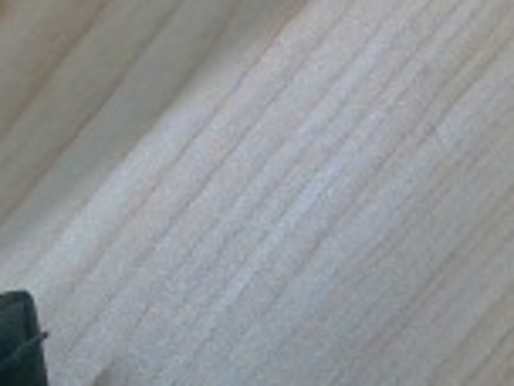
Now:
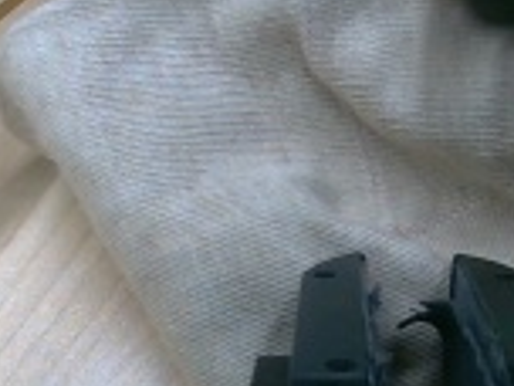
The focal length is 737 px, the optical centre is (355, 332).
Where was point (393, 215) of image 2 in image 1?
out of view
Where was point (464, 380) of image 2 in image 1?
on the gripper
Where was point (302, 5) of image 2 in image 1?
out of view
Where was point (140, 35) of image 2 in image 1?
out of view
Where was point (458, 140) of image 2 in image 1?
out of view
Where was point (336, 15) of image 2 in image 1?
out of view
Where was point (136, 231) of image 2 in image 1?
out of view
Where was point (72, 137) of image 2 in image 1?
out of view
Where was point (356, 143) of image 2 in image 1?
out of view
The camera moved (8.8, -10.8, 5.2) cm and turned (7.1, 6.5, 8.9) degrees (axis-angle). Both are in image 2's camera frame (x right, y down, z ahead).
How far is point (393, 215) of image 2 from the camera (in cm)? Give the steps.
Match in image 1: out of view, so can't triangulate
Depth ≈ 10.7 cm
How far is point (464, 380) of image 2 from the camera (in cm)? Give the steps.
Match in image 1: it moves with the camera, so can't triangulate
Depth ≈ 8.5 cm
